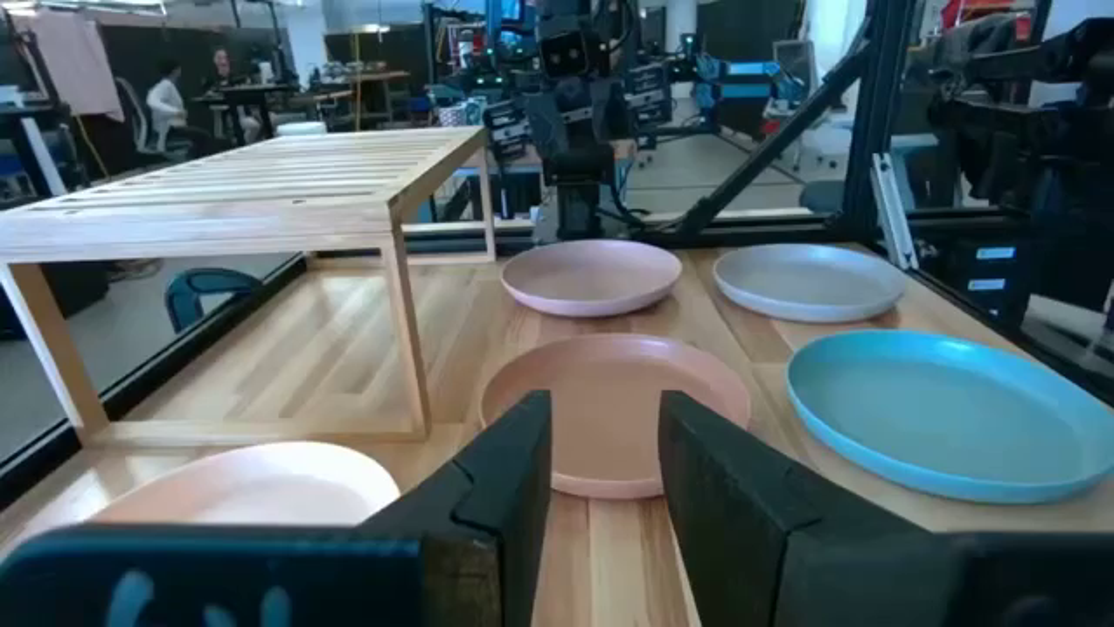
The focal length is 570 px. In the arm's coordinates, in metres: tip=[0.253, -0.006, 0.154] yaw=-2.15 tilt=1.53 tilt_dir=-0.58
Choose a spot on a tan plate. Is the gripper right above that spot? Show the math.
Tan plate: pixel (604, 373)
Where the gripper would land: below the image
Error right in the image ≈ 0.014 m
Error up in the image ≈ 0.313 m
Image right, in the arm's axes = (cos(yaw), sin(yaw)) = (cos(-2.15), sin(-2.15)) = (-0.547, -0.837)
Image up, in the arm's axes = (-sin(yaw), cos(yaw)) = (0.837, -0.547)
Move = error right · image right + error up · image up = 0.014 · (-0.547, -0.837) + 0.313 · (0.837, -0.547) = (0.254, -0.183) m
New position = tip + move = (0.253, -0.006) + (0.254, -0.183) = (0.507, -0.189) m
Length of the move = √(0.254² + (-0.183)²) = 0.313 m
Lined up (within 0.02 m)? 0.313 ≥ 0.02, so no
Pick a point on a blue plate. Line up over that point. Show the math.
Blue plate: pixel (958, 418)
Where the gripper would land: below the image
Error right in the image ≈ 0.247 m
Error up in the image ≈ 0.229 m
Image right, in the arm's axes = (cos(yaw), sin(yaw)) = (cos(-2.15), sin(-2.15)) = (-0.547, -0.837)
Image up, in the arm's axes = (-sin(yaw), cos(yaw)) = (0.837, -0.547)
Move = error right · image right + error up · image up = 0.247 · (-0.547, -0.837) + 0.229 · (0.837, -0.547) = (0.057, -0.332) m
New position = tip + move = (0.253, -0.006) + (0.057, -0.332) = (0.310, -0.338) m
Length of the move = √(0.057² + (-0.332)²) = 0.337 m
Lined up before the move (within 0.02 m)? 0.337 ≥ 0.02, so no
